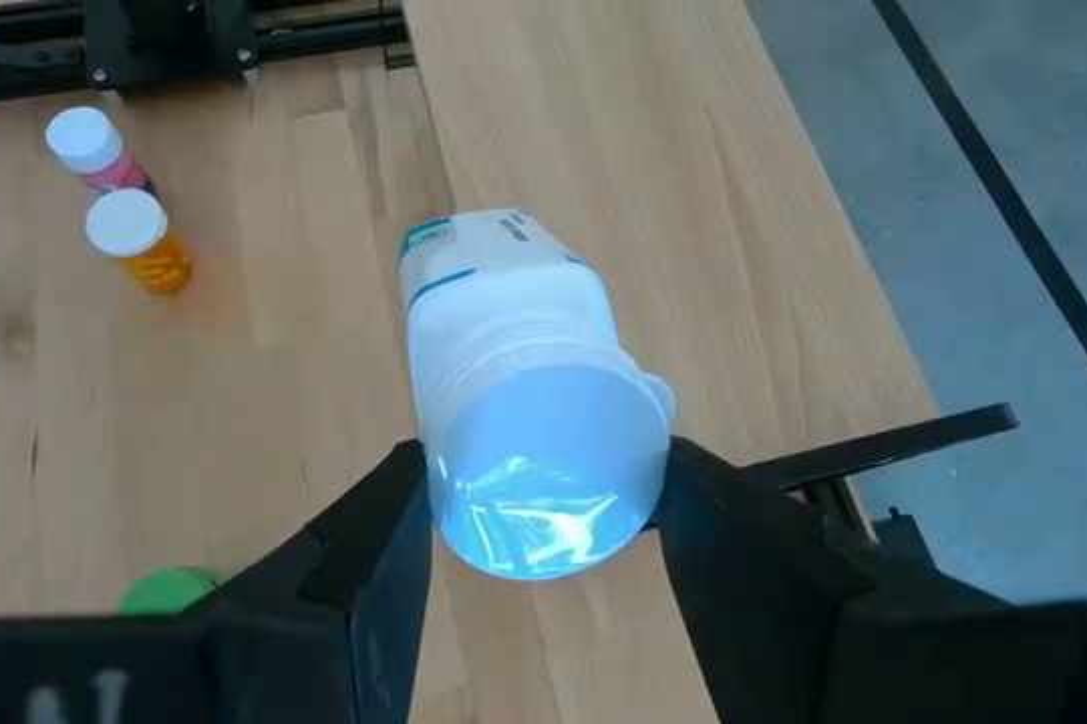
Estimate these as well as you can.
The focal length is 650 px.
Tap the orange bottle seen at 129,232 on its right side, camera view. Does the orange bottle seen at 129,232 end up farther or closer, relative to the white bottle seen at 544,415?
Farther
Under the convention that brightness falls off with distance from the lens in a depth image, which object shows up more dimly, the white cap seen at 83,139 or the white bottle seen at 544,415?
The white cap
Suppose the arm on whichever side of the frame is closer handles the orange bottle seen at 129,232. Is that the left-side arm?
Yes
After a quarter turn to the right, which edge would the white cap seen at 83,139 be closer to, the top or bottom?
Top
If the white bottle seen at 544,415 and the white cap seen at 83,139 were both pushed rightward across the camera's view, which of the white bottle seen at 544,415 or the white cap seen at 83,139 would be in the lead?
The white bottle
In a re-render with exponential distance fog, which would show weaker contrast, the white bottle seen at 544,415 or the orange bottle seen at 129,232?
The orange bottle
